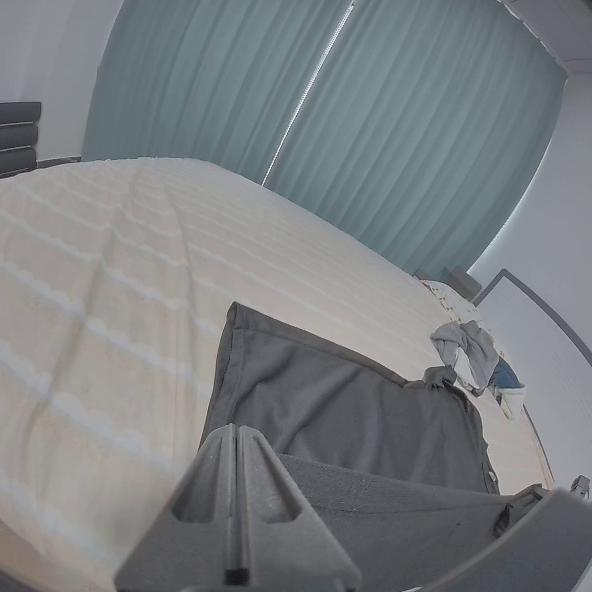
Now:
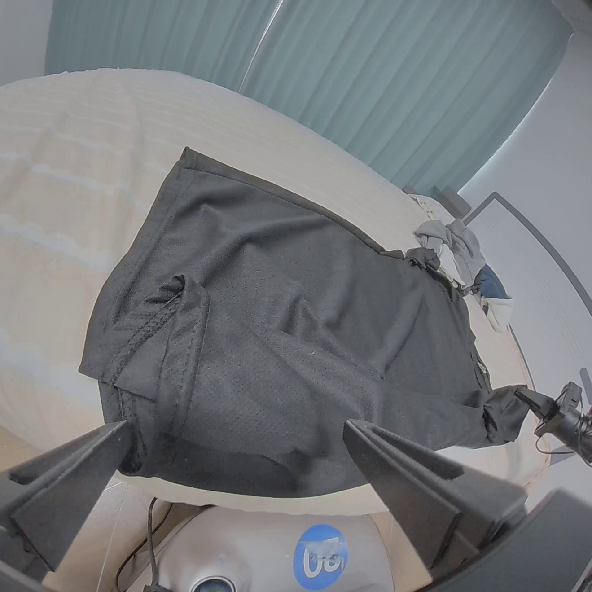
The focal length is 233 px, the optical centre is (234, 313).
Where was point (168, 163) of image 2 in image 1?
[219, 319]
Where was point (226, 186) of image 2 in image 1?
[274, 354]
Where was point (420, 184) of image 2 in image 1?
[431, 266]
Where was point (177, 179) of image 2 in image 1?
[231, 348]
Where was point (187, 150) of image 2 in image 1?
[237, 305]
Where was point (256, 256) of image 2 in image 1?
[305, 444]
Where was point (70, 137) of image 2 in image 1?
[120, 276]
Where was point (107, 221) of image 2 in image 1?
[175, 413]
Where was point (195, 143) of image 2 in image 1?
[239, 283]
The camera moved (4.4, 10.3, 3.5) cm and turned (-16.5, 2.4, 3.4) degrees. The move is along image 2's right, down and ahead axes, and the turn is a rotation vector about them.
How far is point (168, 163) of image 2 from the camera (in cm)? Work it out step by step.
Same point in image 1: (219, 319)
Lens distortion: too large to triangulate
Depth by eye ≈ 23.6 cm
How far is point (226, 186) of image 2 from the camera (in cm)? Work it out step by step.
Same point in image 1: (274, 354)
Lens distortion: too large to triangulate
Depth by eye ≈ 23.6 cm
